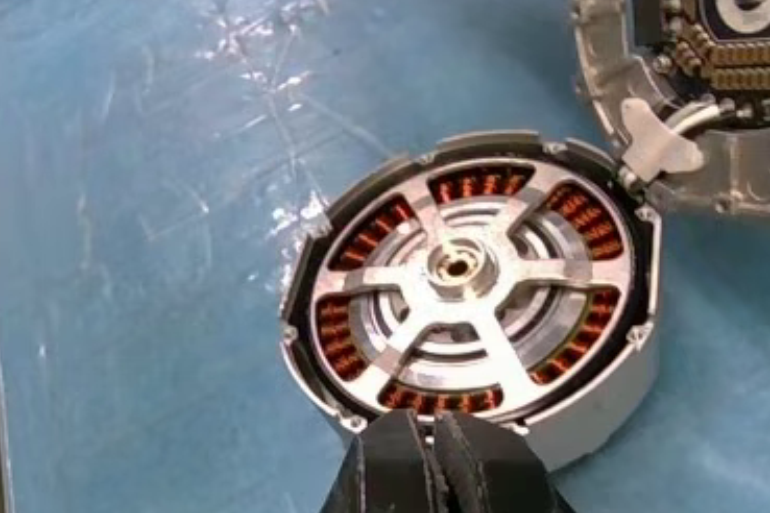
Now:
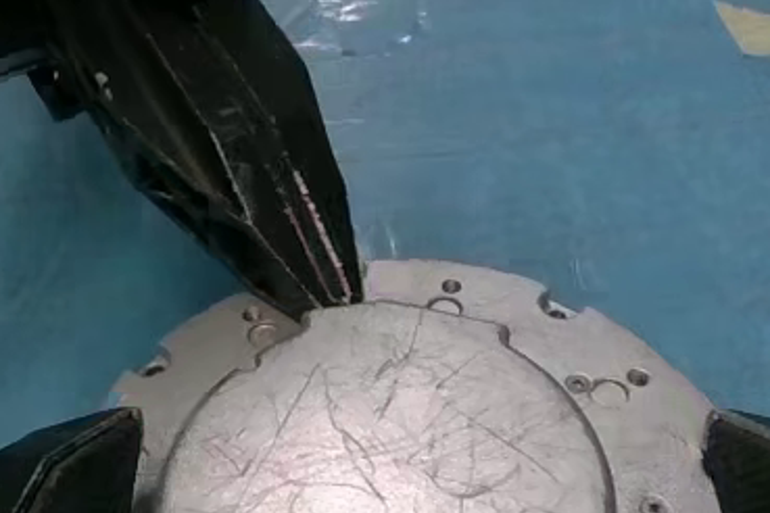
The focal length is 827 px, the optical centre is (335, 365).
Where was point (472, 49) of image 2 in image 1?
[418, 15]
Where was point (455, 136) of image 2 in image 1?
[432, 75]
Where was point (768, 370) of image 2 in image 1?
hidden
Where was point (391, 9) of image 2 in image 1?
[350, 11]
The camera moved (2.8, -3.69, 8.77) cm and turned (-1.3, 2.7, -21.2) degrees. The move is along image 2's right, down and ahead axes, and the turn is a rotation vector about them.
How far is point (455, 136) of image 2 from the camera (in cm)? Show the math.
Match in image 1: (432, 75)
Lens distortion: small
Corrected for the turn = (432, 75) rotated by (1.3, -2.7, 21.2) degrees = (496, 104)
Disparity in x = 496 − 455 = 41 px
Pixels from centre = 496 − 335 = 161 px
Depth = (focal length × move right − pixels from centre × move ahead) / disparity = (827 × 2.8 − 161 × 8.77) / 41 = (2315.6 − 1411.97) / 41 = 903.63 / 41 = 22.0 cm
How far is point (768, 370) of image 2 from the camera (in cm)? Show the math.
Match in image 1: hidden, so can't triangulate
Depth by eye ≈ 16.4 cm
